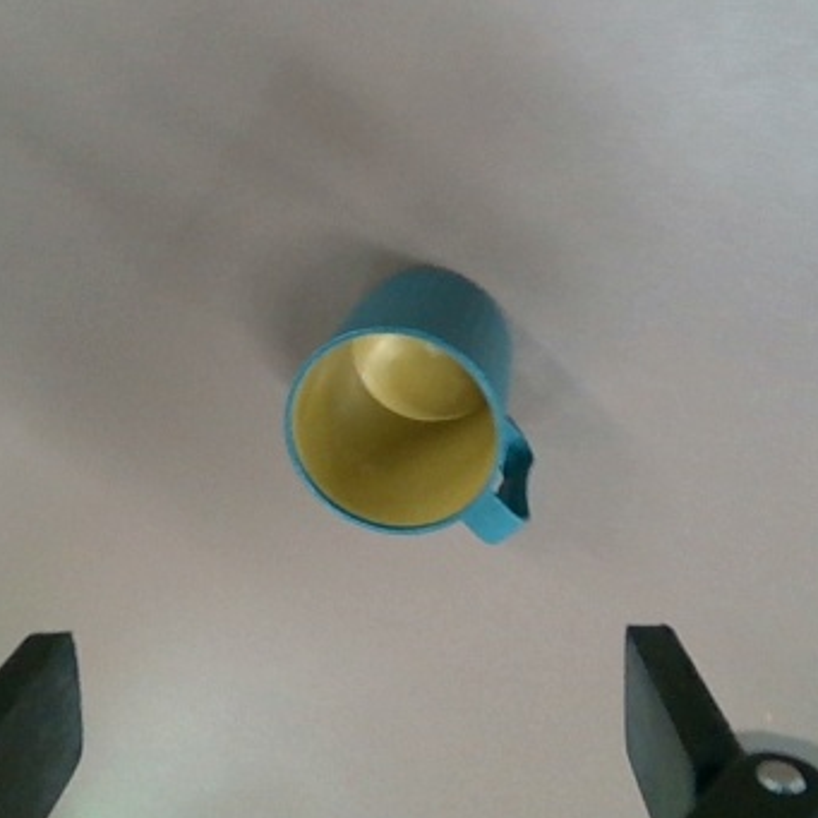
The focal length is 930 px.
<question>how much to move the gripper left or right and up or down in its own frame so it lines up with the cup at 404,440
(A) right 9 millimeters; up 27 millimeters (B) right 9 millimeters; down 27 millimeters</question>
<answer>B</answer>
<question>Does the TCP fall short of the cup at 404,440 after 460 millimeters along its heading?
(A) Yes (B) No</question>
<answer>B</answer>
